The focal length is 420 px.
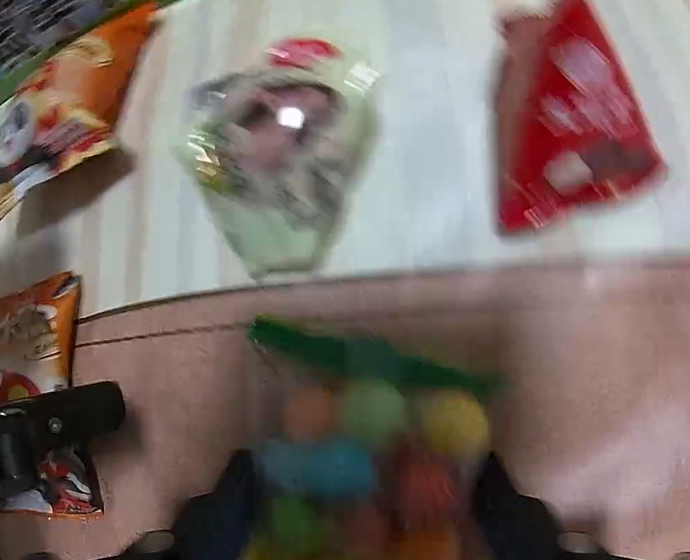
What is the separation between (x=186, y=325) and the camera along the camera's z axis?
133mm

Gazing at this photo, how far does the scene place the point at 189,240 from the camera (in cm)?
13.7

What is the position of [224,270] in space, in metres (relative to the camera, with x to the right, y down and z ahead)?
(-0.039, -0.004, 0.133)

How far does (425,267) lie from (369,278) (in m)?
0.016

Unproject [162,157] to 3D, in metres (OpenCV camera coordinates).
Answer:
(-0.069, -0.049, 0.146)

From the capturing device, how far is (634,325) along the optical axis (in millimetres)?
104

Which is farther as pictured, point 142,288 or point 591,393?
point 142,288

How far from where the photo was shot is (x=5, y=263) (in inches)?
5.96

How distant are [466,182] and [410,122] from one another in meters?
0.028

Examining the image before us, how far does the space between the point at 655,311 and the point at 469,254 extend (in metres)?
0.061

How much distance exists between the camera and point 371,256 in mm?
123

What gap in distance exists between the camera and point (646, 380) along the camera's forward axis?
99mm

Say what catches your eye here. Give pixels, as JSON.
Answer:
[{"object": "red packet", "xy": [567, 117]}, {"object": "pale green packet", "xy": [285, 157]}]

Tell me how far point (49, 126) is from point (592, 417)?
0.770ft

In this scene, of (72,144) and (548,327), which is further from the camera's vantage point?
(72,144)

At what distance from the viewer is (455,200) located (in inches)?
4.79

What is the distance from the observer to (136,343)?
136mm
